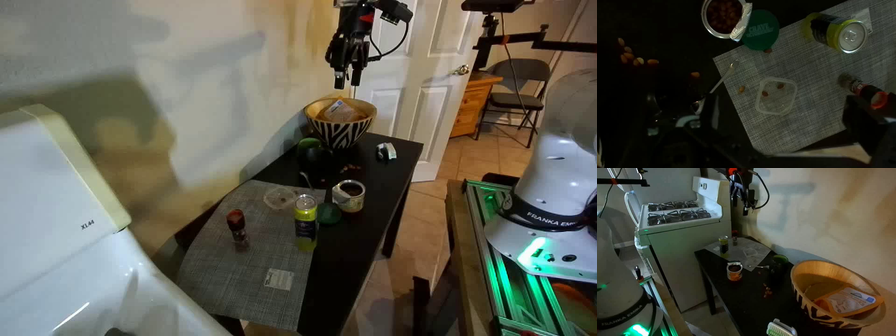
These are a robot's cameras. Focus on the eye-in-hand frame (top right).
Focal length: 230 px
How far away does the round green lid located at (761, 29) sit from the point where this was shot? [centimeters]
Answer: approximately 48.9 cm
Give me the width of the yellow-and-black can located at (831, 32), please. [centimeters]
Answer: approximately 5.7 cm
Along the viewing direction, how far away is the grey woven mat located at (817, 92)? [centimeters]
Answer: approximately 58.1 cm
Say how far the grey woven mat located at (817, 92) is from the round green lid located at (761, 29). [centimeters]
Answer: approximately 22.3 cm
